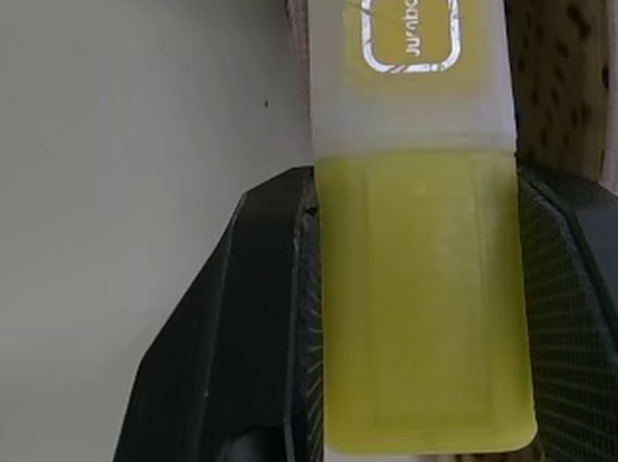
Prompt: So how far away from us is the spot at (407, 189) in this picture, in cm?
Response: 8.9cm.

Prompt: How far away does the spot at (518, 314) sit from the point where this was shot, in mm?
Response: 88mm.

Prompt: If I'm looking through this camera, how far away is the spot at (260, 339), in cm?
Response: 6.6cm.

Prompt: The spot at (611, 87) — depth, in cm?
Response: 10.8cm.

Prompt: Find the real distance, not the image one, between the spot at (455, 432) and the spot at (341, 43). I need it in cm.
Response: 4.8cm.

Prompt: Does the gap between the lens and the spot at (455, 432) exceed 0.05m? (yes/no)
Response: Yes.

